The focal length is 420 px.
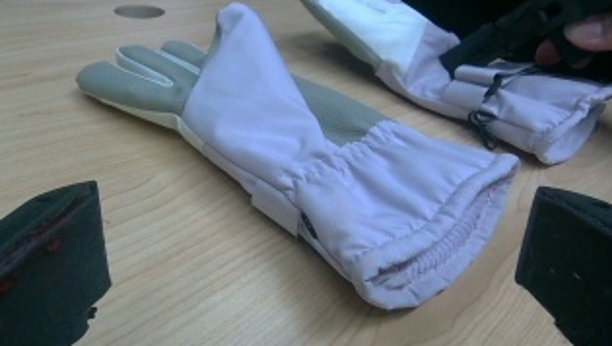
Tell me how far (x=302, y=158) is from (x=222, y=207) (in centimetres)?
4.6

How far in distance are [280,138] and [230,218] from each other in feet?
0.14

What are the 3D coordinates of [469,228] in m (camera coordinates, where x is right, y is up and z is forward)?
(0.065, -0.022, 0.174)

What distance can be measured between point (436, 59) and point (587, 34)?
9.4cm

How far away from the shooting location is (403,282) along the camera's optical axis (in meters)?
0.15

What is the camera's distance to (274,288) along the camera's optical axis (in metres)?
0.16

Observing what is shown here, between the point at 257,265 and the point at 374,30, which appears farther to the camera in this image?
the point at 374,30

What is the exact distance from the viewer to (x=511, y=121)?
0.28 metres

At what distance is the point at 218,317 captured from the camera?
14.6 centimetres

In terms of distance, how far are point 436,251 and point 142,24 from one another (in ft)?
1.16

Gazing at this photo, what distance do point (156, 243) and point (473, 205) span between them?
0.13 meters

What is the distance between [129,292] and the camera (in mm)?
148

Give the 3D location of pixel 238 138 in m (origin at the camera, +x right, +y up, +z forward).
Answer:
(-0.032, 0.015, 0.192)

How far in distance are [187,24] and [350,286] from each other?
13.25 inches

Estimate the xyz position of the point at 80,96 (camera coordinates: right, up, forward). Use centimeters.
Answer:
(-14.6, 5.0, 26.2)

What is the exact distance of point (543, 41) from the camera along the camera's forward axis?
30.5cm

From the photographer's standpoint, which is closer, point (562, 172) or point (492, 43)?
point (562, 172)

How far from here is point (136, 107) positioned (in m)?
0.22

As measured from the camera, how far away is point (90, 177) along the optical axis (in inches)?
7.75

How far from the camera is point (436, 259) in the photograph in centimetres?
16.1

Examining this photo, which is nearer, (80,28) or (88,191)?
(88,191)

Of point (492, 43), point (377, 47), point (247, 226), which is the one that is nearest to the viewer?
point (247, 226)

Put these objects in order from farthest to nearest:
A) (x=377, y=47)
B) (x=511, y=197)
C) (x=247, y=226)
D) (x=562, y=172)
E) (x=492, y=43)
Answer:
1. (x=377, y=47)
2. (x=492, y=43)
3. (x=562, y=172)
4. (x=511, y=197)
5. (x=247, y=226)
